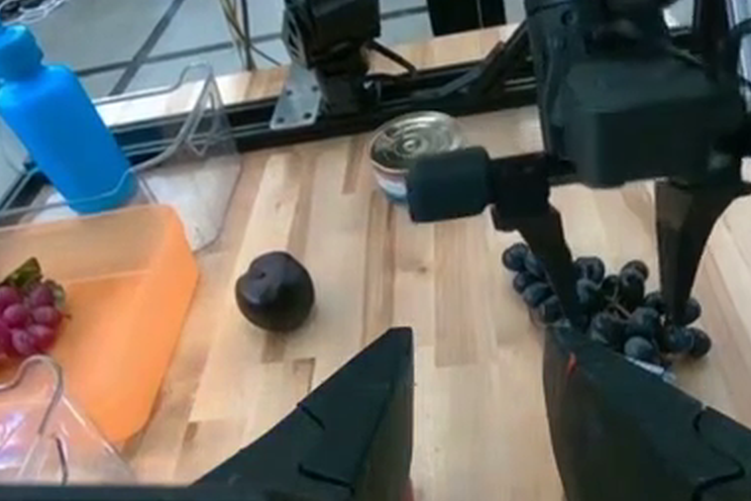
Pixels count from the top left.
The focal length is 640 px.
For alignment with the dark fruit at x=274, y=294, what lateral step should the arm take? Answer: Left by 11.9 cm
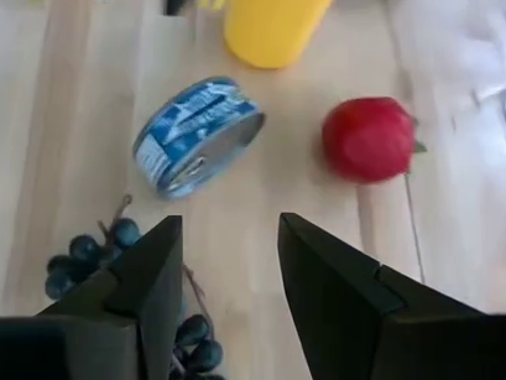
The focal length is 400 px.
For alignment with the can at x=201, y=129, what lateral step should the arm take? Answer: Left by 1.1 cm
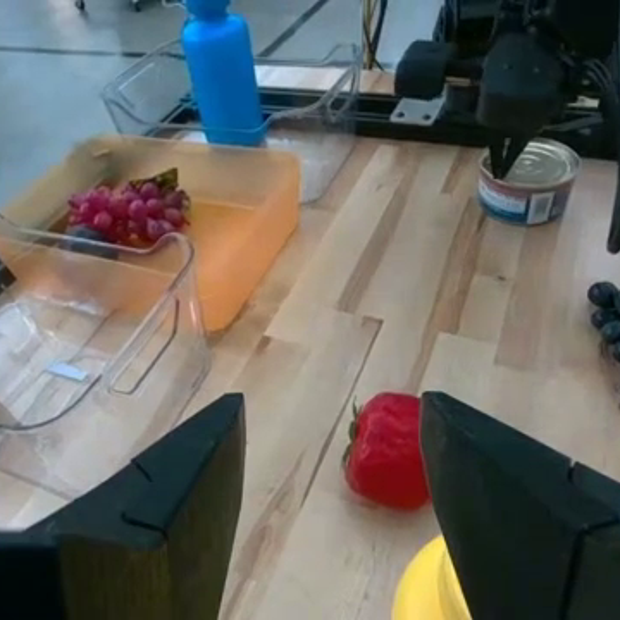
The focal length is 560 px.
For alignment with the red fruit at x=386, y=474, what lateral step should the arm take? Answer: Right by 4.5 cm
